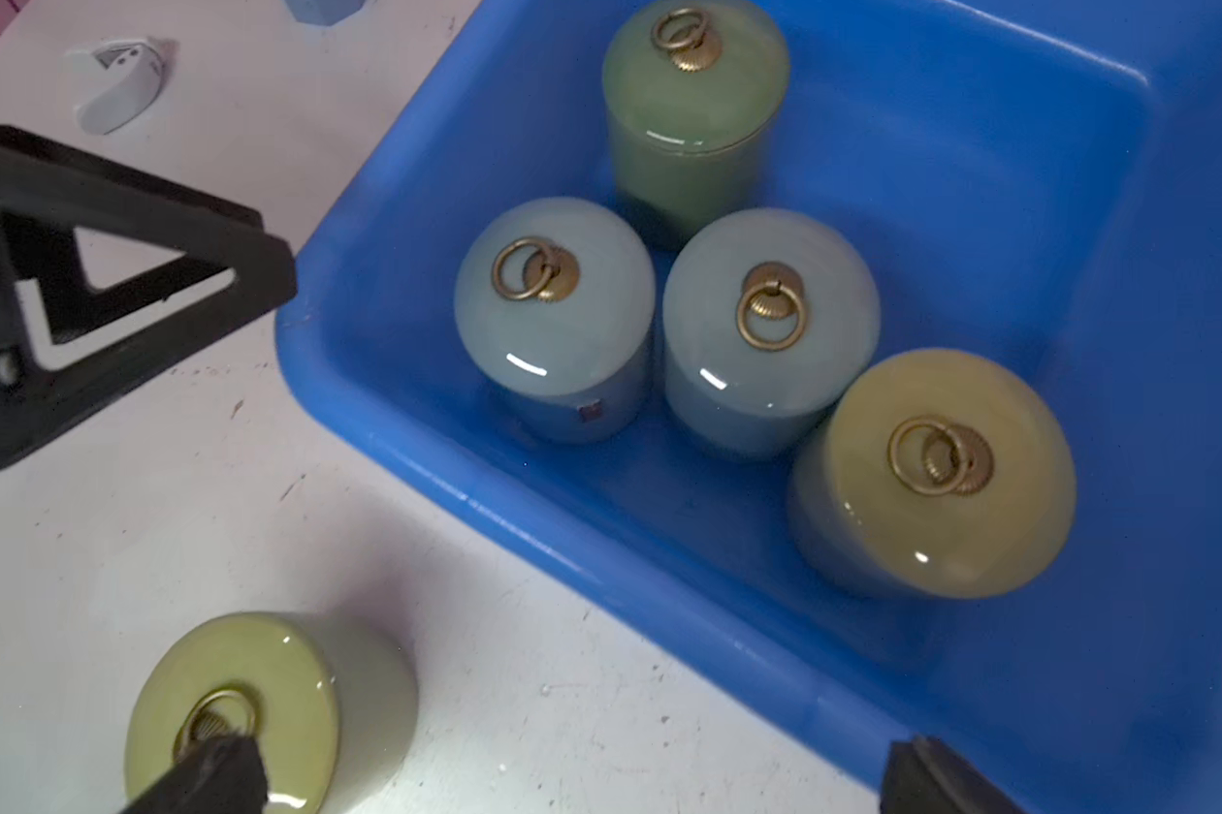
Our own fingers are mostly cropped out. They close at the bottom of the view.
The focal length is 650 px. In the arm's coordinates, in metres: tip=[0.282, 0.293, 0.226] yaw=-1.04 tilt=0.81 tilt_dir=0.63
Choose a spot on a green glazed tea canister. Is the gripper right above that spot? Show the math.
Green glazed tea canister: pixel (696, 64)
Going straight down, the gripper lands at: (634, 693)
Gap right in the picture ≈ 0.032 m
Gap up in the picture ≈ 0.235 m
Picture right, in the arm's axes = (cos(yaw), sin(yaw)) = (cos(-1.04), sin(-1.04)) = (0.506, -0.862)
Picture up, in the arm's axes = (-sin(yaw), cos(yaw)) = (0.862, 0.506)
Move = gap right · picture right + gap up · picture up = 0.032 · (0.506, -0.862) + 0.235 · (0.862, 0.506) = (0.219, 0.091) m
Goal = tip + move = (0.282, 0.293) + (0.219, 0.091) = (0.501, 0.384) m
Distance to move = √(0.219² + 0.091²) = 0.237 m
Lined up (within 0.02 m)? 0.237 ≥ 0.02, so no
